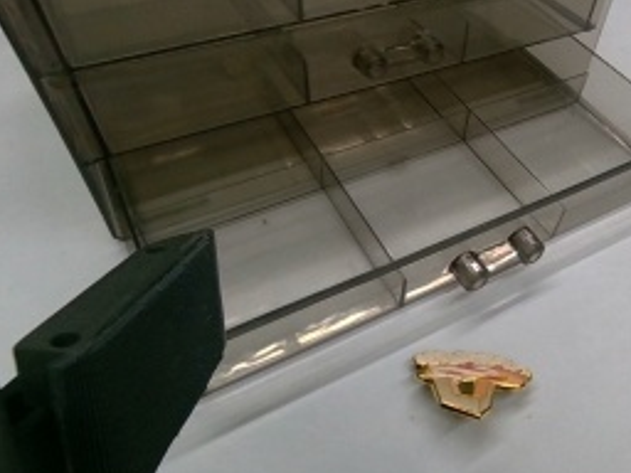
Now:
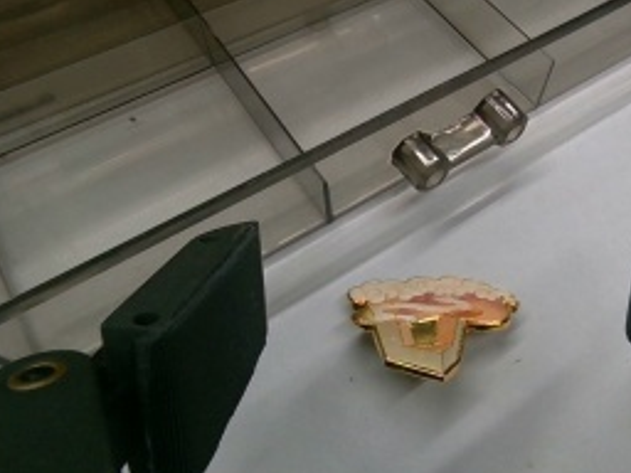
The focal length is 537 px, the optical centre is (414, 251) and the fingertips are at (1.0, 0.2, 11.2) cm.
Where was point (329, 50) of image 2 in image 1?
[405, 183]
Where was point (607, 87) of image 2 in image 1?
[603, 227]
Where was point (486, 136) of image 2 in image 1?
[513, 255]
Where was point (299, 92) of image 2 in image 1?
[385, 212]
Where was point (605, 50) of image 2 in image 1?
[603, 201]
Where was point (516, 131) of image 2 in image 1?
[536, 255]
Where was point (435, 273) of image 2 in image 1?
[474, 349]
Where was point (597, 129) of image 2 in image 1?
[595, 257]
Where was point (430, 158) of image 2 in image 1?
[476, 268]
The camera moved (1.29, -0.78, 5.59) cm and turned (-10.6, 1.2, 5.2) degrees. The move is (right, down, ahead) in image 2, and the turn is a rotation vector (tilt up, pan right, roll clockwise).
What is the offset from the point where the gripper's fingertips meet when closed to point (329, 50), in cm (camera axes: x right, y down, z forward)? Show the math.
In image 1: (405, 183)
Lens distortion: small
Without the rotation = (405, 183) rotated by (10.6, -1.2, -5.2) degrees = (382, 80)
Parallax in x = 382 - 329 = 53 px
Pixels from centre = 382 - 414 = -32 px
Depth = (focal length * move right - pixels from centre * move ahead) / parallax = (537 * 1.29 - (-32) * 5.59) / 53 = (692.73 - (-178.88)) / 53 = 871.61 / 53 = 16.4 cm
Right of the camera = (x - centre x) * depth / focal length = (329 - 414) * 16.4 / 537 = -2.6 cm
Down from the camera = (y - centre y) * depth / focal length = (50 - 251) * 16.4 / 537 = -6.1 cm
From the fingertips = (right, down, depth) - fingertips = (-2.6, -6.1, 16.4) - (1.0, 0.2, 11.2) = (-3.6, -6.3, 5.2) cm
Between the fingers? no
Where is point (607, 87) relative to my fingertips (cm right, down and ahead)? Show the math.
In image 1: (603, 227)
Lens distortion: small
Without the rotation = (603, 227) rotated by (10.6, -1.2, -5.2) degrees = (588, 109)
Parallax in y = 109 - 87 = 22 px
Pixels from centre = 109 - 251 = -142 px
Depth = (focal length * move down - pixels from centre * move ahead) / parallax = (537 * (-0.78) - (-142) * 5.59) / 22 = (-418.86 - (-793.78)) / 22 = 374.92 / 22 = 17.0 cm
Right of the camera = (x - centre x) * depth / focal length = (607 - 414) * 17.0 / 537 = 6.1 cm
Down from the camera = (y - centre y) * depth / focal length = (87 - 251) * 17.0 / 537 = -5.2 cm
From the fingertips = (right, down, depth) - fingertips = (6.1, -5.2, 17.0) - (1.0, 0.2, 11.2) = (5.1, -5.4, 5.8) cm
Between the fingers? no
